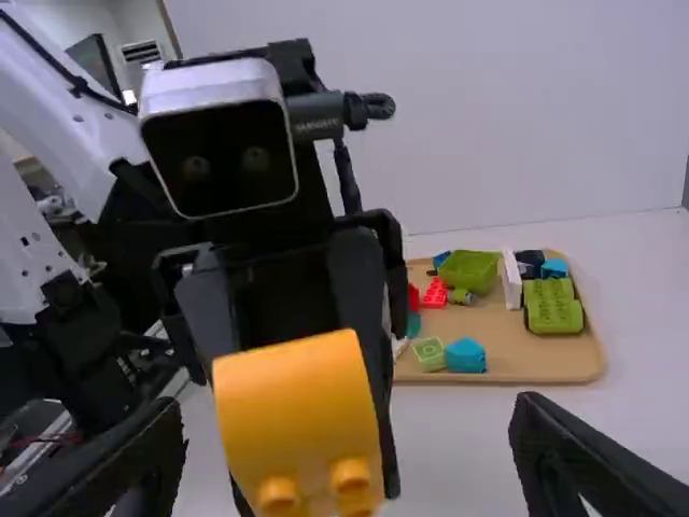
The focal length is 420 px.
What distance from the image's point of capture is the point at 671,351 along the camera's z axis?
0.421 meters

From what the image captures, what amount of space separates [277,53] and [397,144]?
61.9cm

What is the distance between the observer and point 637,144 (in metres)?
0.635

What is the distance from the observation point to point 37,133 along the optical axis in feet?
0.840

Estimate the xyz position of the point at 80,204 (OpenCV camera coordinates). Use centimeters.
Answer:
(-16.9, -3.8, 26.6)

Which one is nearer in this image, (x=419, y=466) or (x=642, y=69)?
(x=419, y=466)

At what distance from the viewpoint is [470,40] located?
2.047 feet

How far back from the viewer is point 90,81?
277 millimetres

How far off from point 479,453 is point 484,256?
0.287m

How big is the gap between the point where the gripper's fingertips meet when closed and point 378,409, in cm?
2.1

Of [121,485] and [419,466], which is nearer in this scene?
[121,485]

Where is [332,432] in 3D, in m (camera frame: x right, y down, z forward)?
(-0.003, 0.034, 0.086)

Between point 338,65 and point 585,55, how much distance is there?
0.367 metres

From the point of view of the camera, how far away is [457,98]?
0.669 meters

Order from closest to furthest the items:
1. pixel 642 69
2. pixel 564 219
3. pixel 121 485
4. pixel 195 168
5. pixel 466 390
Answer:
1. pixel 121 485
2. pixel 195 168
3. pixel 466 390
4. pixel 642 69
5. pixel 564 219

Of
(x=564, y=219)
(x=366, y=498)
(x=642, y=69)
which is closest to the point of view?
(x=366, y=498)

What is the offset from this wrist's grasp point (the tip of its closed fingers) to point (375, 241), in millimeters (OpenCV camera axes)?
(10, -43, 62)

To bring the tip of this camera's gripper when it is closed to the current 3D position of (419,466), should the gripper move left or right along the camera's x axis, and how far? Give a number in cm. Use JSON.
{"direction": "right", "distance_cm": 6.5}

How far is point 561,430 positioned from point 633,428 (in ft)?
1.217

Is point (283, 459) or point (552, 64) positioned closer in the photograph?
point (283, 459)

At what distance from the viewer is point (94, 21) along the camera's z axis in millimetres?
3067

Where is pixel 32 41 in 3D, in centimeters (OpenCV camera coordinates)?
(-19.1, -13.6, 25.6)

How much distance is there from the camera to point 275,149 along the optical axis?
12.0 centimetres

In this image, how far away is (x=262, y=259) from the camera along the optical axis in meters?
0.154

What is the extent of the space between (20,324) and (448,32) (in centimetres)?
64.8

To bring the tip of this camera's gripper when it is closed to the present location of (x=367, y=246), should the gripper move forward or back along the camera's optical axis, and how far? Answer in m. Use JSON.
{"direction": "forward", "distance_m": 0.060}

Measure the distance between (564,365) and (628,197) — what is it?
0.395 meters
